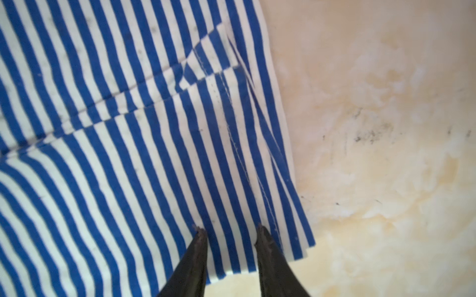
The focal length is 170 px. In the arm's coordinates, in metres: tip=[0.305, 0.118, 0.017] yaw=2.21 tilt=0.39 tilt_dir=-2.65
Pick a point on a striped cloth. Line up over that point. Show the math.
Striped cloth: pixel (144, 140)
Where the gripper would land: (229, 229)
Gap right in the picture ≈ -0.047 m
Gap up in the picture ≈ 0.051 m
Picture right, in the arm's axes = (cos(yaw), sin(yaw)) = (cos(2.21), sin(2.21)) = (-0.597, 0.803)
Picture up, in the arm's axes = (-sin(yaw), cos(yaw)) = (-0.803, -0.597)
Move = gap right × picture right + gap up × picture up = -0.047 × (-0.597, 0.803) + 0.051 × (-0.803, -0.597) = (-0.013, -0.068) m
New position = tip + move = (0.305, 0.118) + (-0.013, -0.068) = (0.292, 0.050) m
Length of the move = √((-0.013)² + (-0.068)²) = 0.069 m
Lined up before moving (within 0.02 m)? 0.069 ≥ 0.02, so no
